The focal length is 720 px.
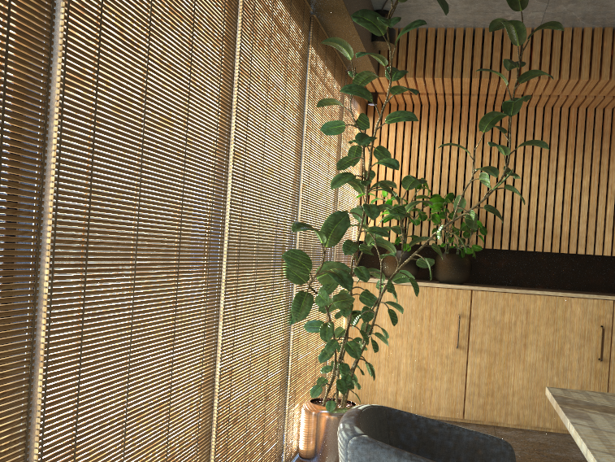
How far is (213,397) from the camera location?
3.25 meters

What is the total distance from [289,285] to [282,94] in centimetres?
122

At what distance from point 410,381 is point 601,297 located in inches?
73.8

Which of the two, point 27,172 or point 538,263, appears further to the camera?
point 538,263

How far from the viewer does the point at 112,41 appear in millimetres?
2177

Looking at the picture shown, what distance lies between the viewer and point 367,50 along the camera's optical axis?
5.71 m

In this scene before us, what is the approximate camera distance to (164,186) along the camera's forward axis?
2.60 m

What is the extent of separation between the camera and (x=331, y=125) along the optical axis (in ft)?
16.0

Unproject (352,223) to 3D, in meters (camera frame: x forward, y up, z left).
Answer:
(7.11, 0.07, -0.45)

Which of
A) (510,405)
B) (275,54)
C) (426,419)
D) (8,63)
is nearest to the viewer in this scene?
(8,63)

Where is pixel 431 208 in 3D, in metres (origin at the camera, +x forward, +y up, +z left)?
(7.37, 0.23, -1.27)

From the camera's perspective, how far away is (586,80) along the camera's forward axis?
6039 millimetres

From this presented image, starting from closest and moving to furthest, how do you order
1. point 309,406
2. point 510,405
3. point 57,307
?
point 57,307, point 309,406, point 510,405

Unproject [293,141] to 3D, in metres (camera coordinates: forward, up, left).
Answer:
(4.50, 0.56, 0.09)

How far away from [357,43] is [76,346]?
3930mm

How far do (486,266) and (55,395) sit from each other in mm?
6032

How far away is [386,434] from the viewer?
2.75 m

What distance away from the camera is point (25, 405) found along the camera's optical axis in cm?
182

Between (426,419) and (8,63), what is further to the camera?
(426,419)

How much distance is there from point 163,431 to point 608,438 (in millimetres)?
1602

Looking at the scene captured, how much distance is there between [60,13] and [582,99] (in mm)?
5810

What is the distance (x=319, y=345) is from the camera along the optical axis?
575cm

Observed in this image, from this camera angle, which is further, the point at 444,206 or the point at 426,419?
the point at 444,206
